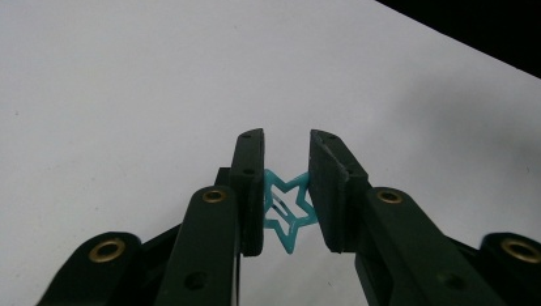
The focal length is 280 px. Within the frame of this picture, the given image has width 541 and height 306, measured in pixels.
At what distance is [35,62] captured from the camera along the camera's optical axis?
20.8 cm

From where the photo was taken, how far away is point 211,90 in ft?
0.688

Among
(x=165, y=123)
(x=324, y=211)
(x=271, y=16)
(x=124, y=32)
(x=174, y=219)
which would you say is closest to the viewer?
(x=324, y=211)

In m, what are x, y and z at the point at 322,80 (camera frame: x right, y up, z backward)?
(0.042, 0.059, -0.229)

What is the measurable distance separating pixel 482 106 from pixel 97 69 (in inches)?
12.06

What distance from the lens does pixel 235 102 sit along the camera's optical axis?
206mm

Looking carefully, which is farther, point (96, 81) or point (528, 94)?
point (528, 94)

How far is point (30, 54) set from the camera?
211 millimetres

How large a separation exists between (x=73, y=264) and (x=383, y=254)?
0.211 ft

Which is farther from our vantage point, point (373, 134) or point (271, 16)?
point (271, 16)

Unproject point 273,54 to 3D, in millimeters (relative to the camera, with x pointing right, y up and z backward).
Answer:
(3, 85, -242)

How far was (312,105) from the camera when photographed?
0.212 meters

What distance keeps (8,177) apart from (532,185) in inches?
12.84

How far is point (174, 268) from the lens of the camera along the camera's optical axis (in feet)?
0.171

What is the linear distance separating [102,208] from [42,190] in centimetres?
3.6

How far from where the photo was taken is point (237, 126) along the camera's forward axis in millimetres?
195

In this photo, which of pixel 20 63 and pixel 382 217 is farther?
pixel 20 63

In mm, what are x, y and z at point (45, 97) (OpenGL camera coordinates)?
(-155, 38, -190)

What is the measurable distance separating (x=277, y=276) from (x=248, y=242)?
0.073 metres

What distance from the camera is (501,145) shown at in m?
0.209

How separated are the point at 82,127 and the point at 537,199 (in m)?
0.299

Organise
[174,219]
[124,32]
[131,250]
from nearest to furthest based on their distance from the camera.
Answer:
[131,250] → [174,219] → [124,32]

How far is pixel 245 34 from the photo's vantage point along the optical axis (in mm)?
254
